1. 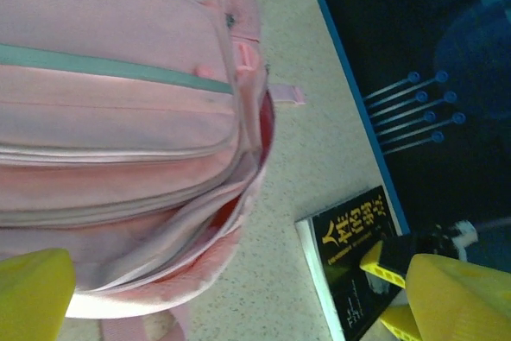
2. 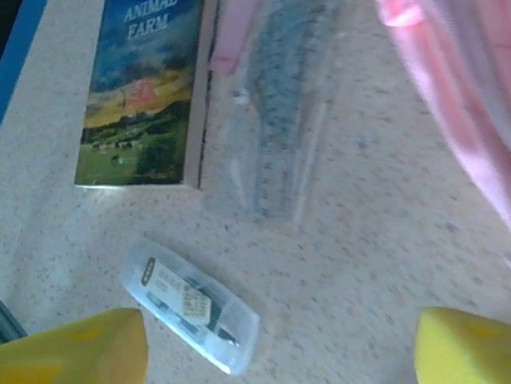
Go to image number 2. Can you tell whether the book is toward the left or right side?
Left.
